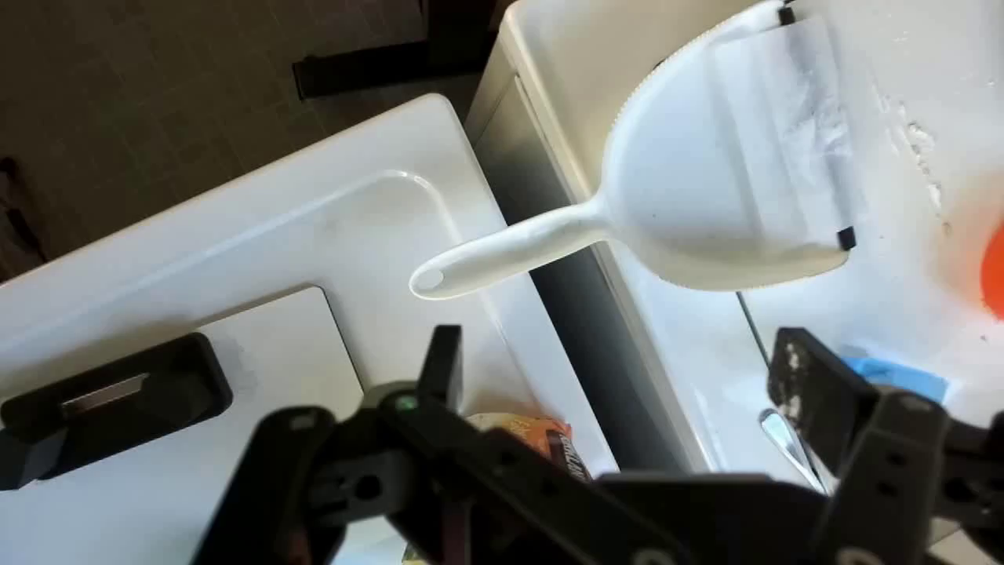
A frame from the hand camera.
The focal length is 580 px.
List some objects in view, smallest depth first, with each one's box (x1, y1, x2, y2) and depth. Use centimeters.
white board: [0, 288, 362, 565]; 41.9 cm
white tissue: [712, 17, 857, 249]; 44.1 cm
white dustpan: [409, 1, 847, 300]; 45.0 cm

